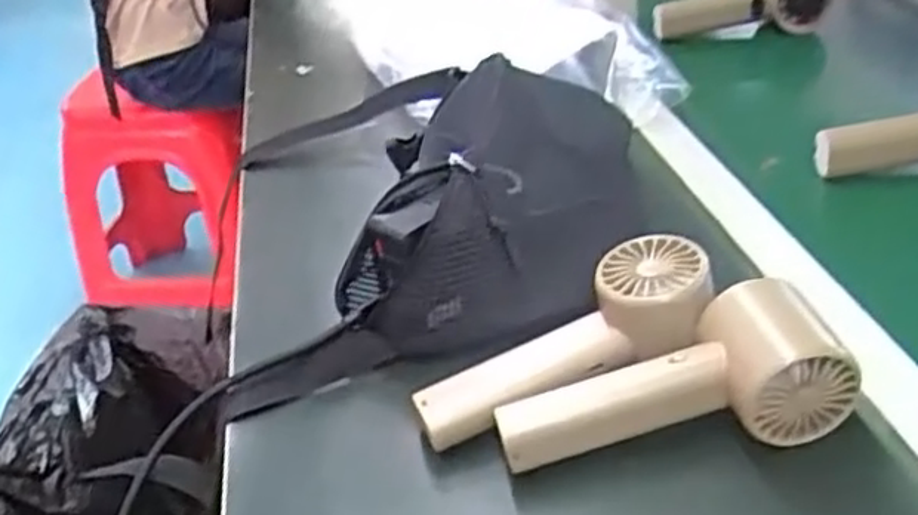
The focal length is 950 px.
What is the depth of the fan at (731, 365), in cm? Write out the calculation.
Edge pixels: (494, 411), (860, 374)
Physical span ≈ 17.1 cm
Span in the image = √((860 − 494)² + (411 − 374)²) = 368 px
Distance from the camera = focal length × physical span ÷ span in the image = 950 × 17.1 ÷ 368 = 44.1 cm
